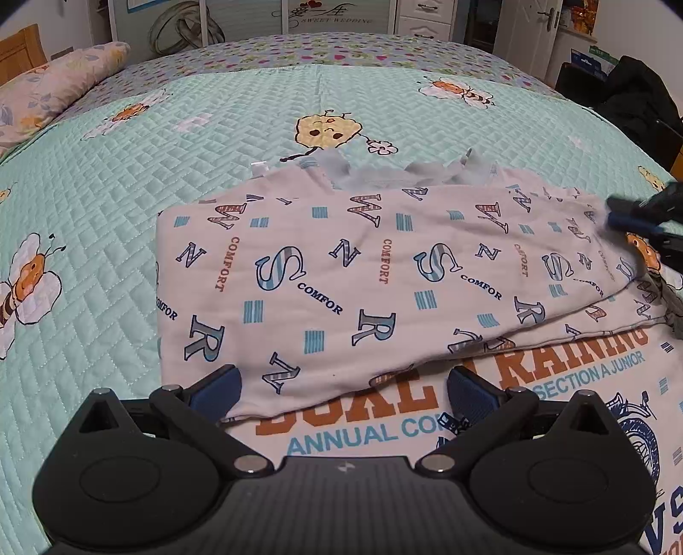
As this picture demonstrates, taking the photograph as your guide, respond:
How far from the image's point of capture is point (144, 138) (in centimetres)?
31.4

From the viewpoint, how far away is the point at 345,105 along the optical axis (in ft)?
1.18

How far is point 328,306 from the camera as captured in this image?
0.15 meters

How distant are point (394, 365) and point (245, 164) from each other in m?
0.22

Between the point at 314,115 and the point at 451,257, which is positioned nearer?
the point at 451,257

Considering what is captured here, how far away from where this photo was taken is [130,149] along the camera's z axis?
0.973 feet

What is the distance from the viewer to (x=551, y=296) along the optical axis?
16.6 centimetres

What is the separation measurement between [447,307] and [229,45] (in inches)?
48.27

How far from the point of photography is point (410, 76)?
0.48 metres

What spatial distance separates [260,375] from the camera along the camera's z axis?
0.13 metres

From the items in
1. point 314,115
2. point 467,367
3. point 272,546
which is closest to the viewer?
point 272,546

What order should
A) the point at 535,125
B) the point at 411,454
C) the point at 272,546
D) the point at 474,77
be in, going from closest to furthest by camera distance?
the point at 272,546 → the point at 411,454 → the point at 535,125 → the point at 474,77

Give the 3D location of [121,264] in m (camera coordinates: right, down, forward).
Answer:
(-0.158, -0.022, 0.184)

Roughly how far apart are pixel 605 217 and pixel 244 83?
1.815 feet

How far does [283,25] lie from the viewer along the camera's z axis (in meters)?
1.48

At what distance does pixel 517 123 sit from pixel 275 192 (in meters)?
0.40

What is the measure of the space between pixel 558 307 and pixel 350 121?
28.9 cm

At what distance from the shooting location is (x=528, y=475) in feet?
0.17

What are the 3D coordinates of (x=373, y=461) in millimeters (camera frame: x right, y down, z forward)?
(6, 36, 62)

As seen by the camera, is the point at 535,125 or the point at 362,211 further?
the point at 535,125

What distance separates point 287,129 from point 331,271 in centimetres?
22.1

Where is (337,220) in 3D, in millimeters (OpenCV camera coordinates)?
(-4, -47, 194)
